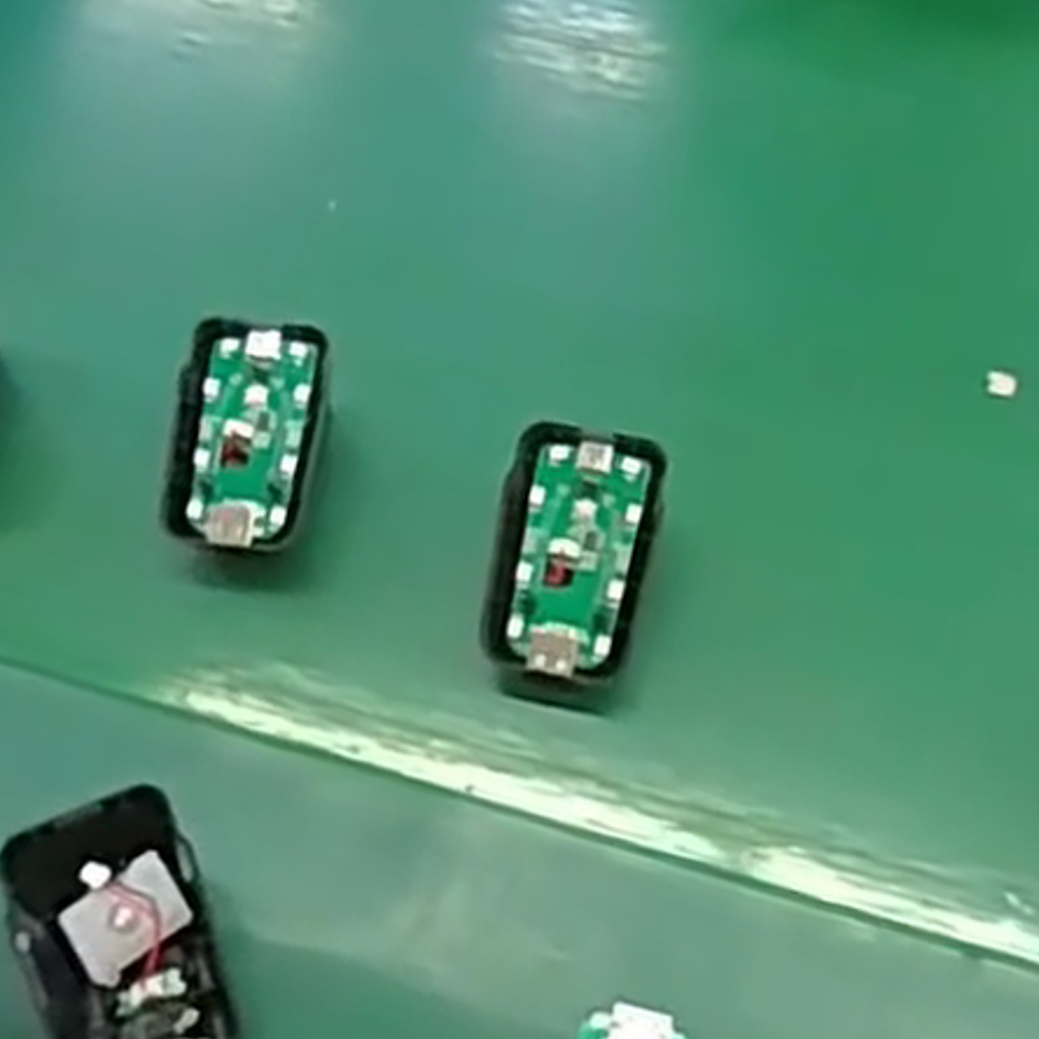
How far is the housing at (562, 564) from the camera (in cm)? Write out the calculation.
Edge pixels: (593, 433), (549, 700)
True size ≈ 7.6 cm
Size in the image = √((593 − 549)² + (700 − 433)²) = 271 px
Focal length ≈ 1740 px
Depth = focal length × true size ÷ size in the image = 1740 × 7.6 ÷ 271 = 48.8 cm
